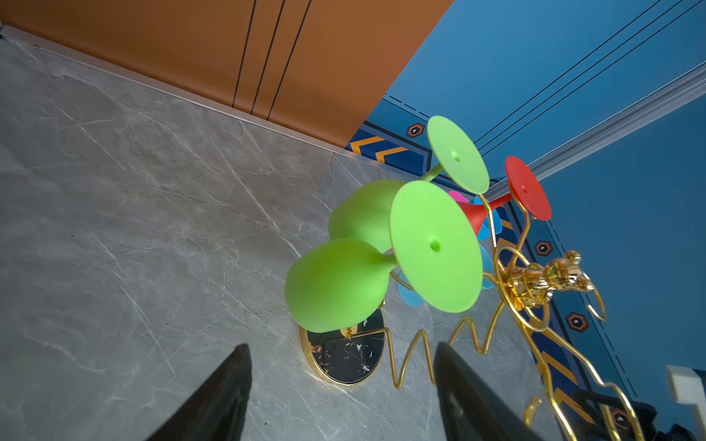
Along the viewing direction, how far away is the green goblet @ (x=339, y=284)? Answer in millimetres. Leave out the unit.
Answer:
199
